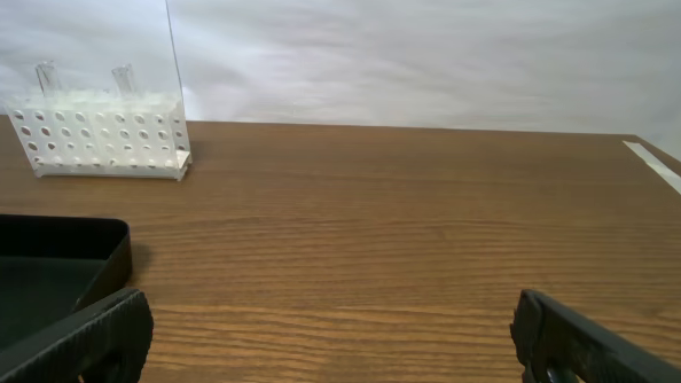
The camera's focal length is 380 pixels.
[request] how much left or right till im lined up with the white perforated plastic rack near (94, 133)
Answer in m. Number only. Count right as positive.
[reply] -0.279
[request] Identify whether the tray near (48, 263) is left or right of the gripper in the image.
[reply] left
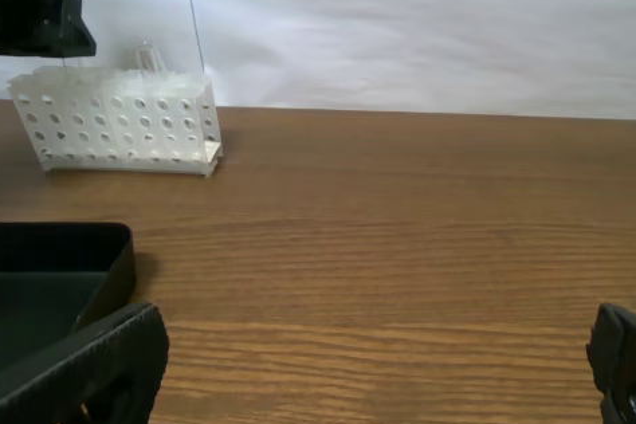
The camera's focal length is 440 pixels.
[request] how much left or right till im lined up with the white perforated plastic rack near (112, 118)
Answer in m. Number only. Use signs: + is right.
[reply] -0.266
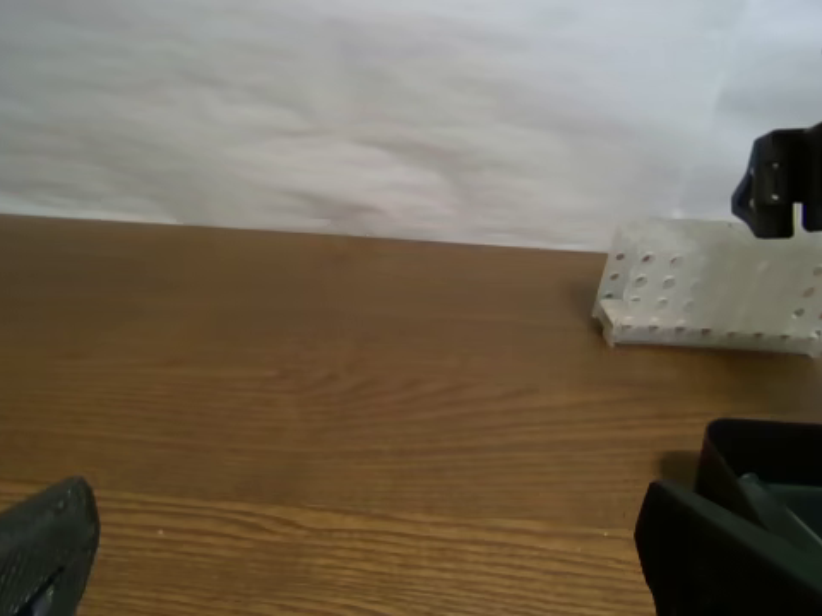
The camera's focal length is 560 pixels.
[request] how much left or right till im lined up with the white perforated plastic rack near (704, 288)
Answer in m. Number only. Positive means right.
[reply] 0.250
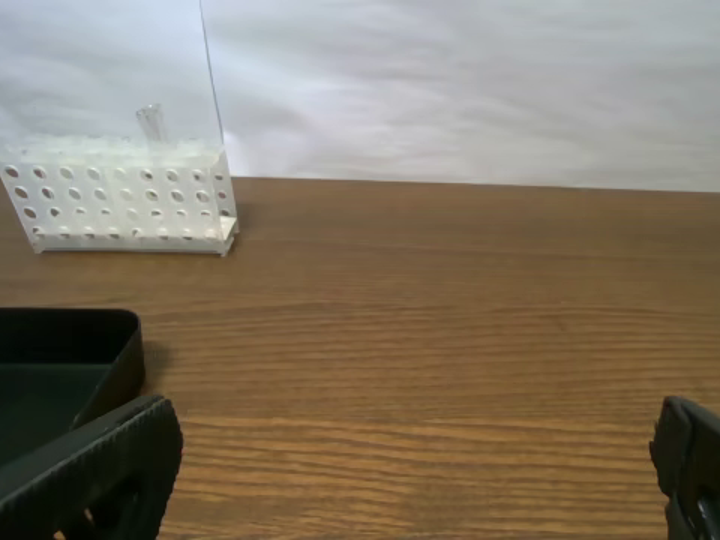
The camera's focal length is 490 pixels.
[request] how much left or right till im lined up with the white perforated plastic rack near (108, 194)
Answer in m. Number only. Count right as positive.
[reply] -0.276
